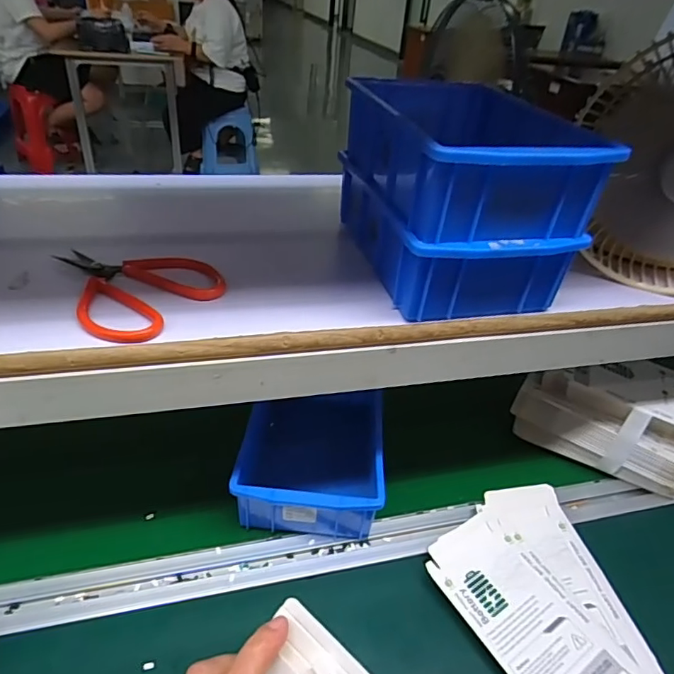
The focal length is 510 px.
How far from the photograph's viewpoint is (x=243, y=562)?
453mm

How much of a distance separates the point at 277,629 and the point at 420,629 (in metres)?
0.192

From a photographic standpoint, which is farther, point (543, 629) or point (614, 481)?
point (614, 481)

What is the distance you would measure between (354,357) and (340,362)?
0.033 ft

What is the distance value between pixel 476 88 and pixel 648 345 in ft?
0.864

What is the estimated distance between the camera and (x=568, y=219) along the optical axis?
0.339 metres

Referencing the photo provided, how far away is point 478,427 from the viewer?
0.603m

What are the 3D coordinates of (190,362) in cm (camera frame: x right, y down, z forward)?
(-9.4, 1.6, 32.9)

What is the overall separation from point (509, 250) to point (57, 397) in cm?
30.2

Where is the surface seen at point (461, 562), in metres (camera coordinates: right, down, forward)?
(0.108, 0.195, 0.445)

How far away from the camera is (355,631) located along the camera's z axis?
413mm

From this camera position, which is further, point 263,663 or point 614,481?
point 614,481

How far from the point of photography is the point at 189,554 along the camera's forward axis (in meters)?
0.453

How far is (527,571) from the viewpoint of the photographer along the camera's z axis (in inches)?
17.47

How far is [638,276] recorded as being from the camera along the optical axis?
44.8 cm

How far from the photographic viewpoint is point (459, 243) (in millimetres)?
327

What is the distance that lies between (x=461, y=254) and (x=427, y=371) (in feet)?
0.307

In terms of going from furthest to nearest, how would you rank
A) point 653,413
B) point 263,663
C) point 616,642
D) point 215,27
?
point 215,27 > point 653,413 > point 616,642 > point 263,663

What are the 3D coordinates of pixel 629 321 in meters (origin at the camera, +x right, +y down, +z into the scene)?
(0.238, -0.013, 0.418)

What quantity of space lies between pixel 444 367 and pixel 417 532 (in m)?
0.187

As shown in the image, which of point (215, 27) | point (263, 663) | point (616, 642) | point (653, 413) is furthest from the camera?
point (215, 27)

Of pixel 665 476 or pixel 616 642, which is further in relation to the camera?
pixel 665 476

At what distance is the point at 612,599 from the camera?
440 millimetres
